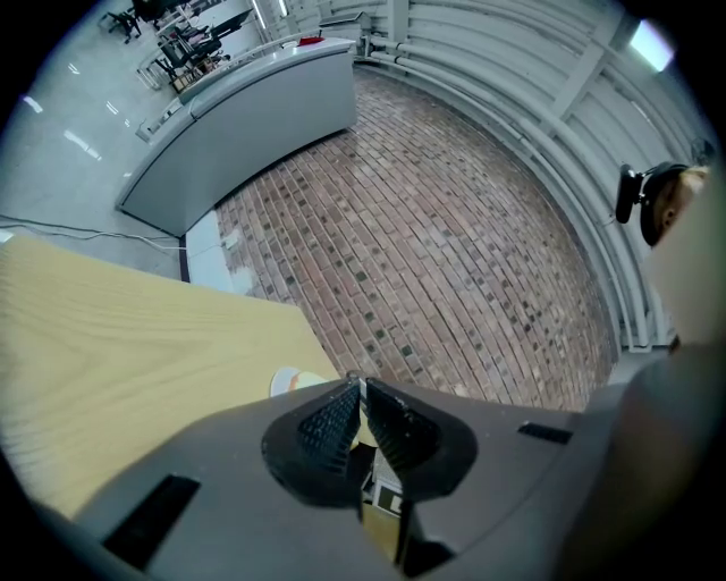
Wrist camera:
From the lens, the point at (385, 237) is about 32 in away.
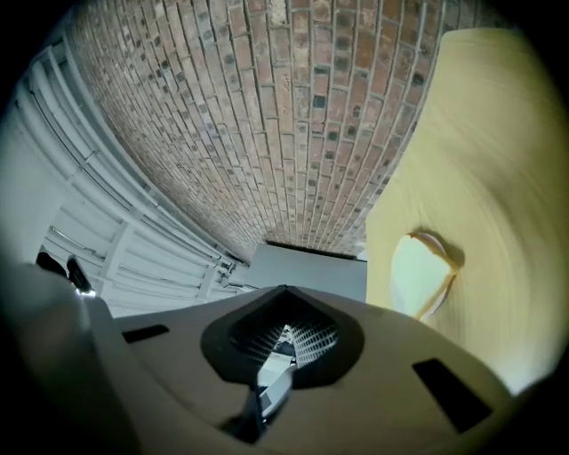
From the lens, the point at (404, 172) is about 10 in away.
